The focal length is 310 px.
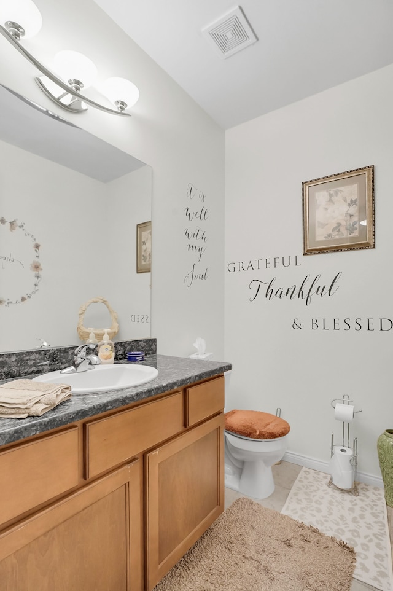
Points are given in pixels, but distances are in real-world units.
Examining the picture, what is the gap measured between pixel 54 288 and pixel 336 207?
1.93 m

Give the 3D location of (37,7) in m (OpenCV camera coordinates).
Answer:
(-0.72, -1.30, 1.39)

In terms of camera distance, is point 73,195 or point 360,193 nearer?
point 73,195

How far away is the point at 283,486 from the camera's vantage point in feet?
6.72

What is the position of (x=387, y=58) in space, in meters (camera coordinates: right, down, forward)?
(1.23, -1.53, 1.98)

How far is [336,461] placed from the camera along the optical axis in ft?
6.61

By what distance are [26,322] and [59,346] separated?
0.19 metres

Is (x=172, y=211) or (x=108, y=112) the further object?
(x=172, y=211)

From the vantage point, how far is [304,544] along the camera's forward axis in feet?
4.98

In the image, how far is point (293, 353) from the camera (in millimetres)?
2369

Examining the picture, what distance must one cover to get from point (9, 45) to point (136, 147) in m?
0.73

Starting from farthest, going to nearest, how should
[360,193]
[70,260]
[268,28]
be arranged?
[360,193]
[268,28]
[70,260]

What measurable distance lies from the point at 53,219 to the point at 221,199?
1631 millimetres

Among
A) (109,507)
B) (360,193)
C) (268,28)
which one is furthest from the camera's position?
(360,193)

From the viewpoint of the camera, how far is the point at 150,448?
1170 mm

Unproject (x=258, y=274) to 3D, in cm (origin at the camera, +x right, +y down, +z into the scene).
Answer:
(51, -17, 254)

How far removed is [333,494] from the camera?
1.95 m

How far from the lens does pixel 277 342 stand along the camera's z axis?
2.44 m

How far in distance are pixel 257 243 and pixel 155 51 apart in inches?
58.2

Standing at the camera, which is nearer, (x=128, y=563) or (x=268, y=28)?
(x=128, y=563)

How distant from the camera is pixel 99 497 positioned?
0.97 metres

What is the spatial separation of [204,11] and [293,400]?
2546 millimetres

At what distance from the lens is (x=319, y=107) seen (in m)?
2.30
